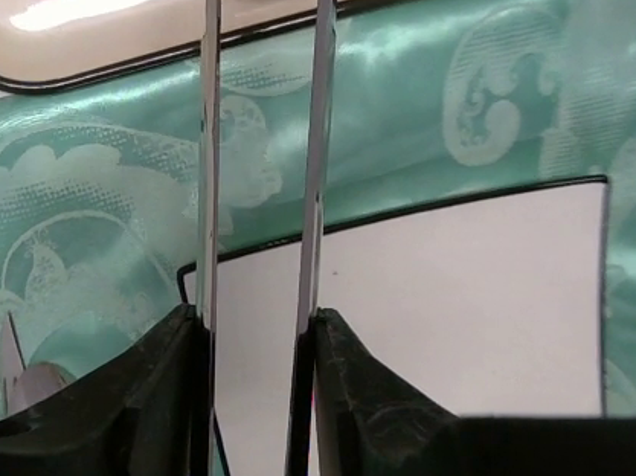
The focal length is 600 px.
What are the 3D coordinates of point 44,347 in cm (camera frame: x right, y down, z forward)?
(-13.3, 5.3, 28.2)

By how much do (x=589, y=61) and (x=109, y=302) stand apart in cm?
26.2

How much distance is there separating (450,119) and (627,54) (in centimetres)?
9.6

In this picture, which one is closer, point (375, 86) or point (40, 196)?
point (40, 196)

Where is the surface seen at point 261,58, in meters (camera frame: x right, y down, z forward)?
(-0.025, -0.079, 0.265)

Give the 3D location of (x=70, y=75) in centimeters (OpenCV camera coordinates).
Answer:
(-10.4, -6.9, 24.7)

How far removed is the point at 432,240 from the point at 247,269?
3.64 inches

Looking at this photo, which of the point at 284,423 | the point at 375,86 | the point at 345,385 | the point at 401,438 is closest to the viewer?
the point at 401,438

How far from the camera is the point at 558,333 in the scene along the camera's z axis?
1.081 feet

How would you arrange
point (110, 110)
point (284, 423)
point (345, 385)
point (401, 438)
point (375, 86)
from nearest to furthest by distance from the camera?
point (401, 438)
point (345, 385)
point (110, 110)
point (375, 86)
point (284, 423)

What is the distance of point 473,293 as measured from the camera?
0.31 meters

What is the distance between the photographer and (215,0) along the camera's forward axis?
25.8 cm

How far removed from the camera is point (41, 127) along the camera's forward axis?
0.827 feet

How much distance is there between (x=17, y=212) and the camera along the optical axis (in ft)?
0.85

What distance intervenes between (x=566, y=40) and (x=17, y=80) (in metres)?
0.25

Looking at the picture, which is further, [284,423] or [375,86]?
[284,423]

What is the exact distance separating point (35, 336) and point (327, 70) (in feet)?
0.61

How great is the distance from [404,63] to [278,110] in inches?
2.46

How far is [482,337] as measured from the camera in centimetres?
32.1

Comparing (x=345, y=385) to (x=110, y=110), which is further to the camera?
(x=110, y=110)

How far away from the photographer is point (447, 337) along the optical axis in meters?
0.32

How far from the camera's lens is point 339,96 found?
277 mm

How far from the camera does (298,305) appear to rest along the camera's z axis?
0.28 m
